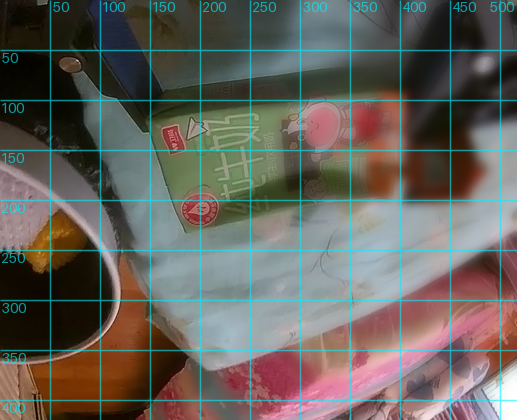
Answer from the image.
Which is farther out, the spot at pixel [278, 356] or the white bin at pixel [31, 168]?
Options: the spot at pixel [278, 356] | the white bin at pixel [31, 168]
the spot at pixel [278, 356]
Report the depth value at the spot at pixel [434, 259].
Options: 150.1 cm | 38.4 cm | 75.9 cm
38.4 cm
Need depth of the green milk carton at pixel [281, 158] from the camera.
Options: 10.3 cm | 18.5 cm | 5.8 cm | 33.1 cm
10.3 cm
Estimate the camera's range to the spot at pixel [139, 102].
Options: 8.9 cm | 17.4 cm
8.9 cm
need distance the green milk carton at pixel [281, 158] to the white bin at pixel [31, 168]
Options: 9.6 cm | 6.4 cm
9.6 cm
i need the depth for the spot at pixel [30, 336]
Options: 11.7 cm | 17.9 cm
17.9 cm
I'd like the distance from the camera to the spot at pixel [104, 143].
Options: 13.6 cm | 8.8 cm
13.6 cm
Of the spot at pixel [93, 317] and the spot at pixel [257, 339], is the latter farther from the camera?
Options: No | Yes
Yes
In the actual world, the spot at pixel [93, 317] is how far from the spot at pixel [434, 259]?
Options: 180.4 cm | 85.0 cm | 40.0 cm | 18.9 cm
40.0 cm
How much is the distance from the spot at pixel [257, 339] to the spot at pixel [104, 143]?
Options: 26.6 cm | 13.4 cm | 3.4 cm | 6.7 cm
26.6 cm
